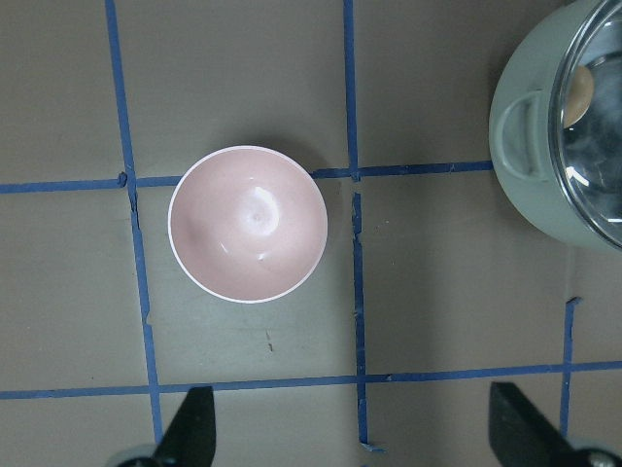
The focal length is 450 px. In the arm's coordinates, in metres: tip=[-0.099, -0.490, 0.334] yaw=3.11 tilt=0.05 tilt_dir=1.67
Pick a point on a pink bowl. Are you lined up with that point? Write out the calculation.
Pink bowl: pixel (249, 221)
Spot straight below the gripper: (324, 250)
Gap right in the picture: about -0.079 m
Gap up in the picture: about 0.022 m
Picture right, in the arm's axes = (cos(yaw), sin(yaw)) = (cos(3.11), sin(3.11)) = (-1.000, 0.032)
Picture up, in the arm's axes = (-sin(yaw), cos(yaw)) = (-0.032, -1.000)
Move = gap right * picture right + gap up * picture up = -0.079 * (-1.000, 0.032) + 0.022 * (-0.032, -1.000) = (0.078, -0.025) m
New position = tip + move = (-0.099, -0.490) + (0.078, -0.025) = (-0.021, -0.515) m
Length of the move = sqrt(0.078^2 + (-0.025)^2) = 0.082 m
Lined up (within 0.02 m)? 0.082 >= 0.02, so no
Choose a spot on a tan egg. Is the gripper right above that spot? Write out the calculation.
Tan egg: pixel (581, 87)
Spot straight below the gripper: (324, 250)
Gap right in the picture: about 0.226 m
Gap up in the picture: about 0.147 m
Picture right, in the arm's axes = (cos(yaw), sin(yaw)) = (cos(3.11), sin(3.11)) = (-1.000, 0.032)
Picture up, in the arm's axes = (-sin(yaw), cos(yaw)) = (-0.032, -1.000)
Move = gap right * picture right + gap up * picture up = 0.226 * (-1.000, 0.032) + 0.147 * (-0.032, -1.000) = (-0.231, -0.140) m
New position = tip + move = (-0.099, -0.490) + (-0.231, -0.140) = (-0.330, -0.630) m
Length of the move = sqrt((-0.231)^2 + (-0.140)^2) = 0.270 m
Lined up (within 0.02 m)? 0.270 >= 0.02, so no
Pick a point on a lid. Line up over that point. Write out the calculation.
Lid: pixel (588, 146)
Spot straight below the gripper: (324, 250)
Gap right in the picture: about 0.259 m
Gap up in the picture: about 0.096 m
Picture right, in the arm's axes = (cos(yaw), sin(yaw)) = (cos(3.11), sin(3.11)) = (-1.000, 0.032)
Picture up, in the arm's axes = (-sin(yaw), cos(yaw)) = (-0.032, -1.000)
Move = gap right * picture right + gap up * picture up = 0.259 * (-1.000, 0.032) + 0.096 * (-0.032, -1.000) = (-0.262, -0.088) m
New position = tip + move = (-0.099, -0.490) + (-0.262, -0.088) = (-0.361, -0.578) m
Length of the move = sqrt((-0.262)^2 + (-0.088)^2) = 0.276 m
Already lined up (within 0.02 m)? 0.276 >= 0.02, so no
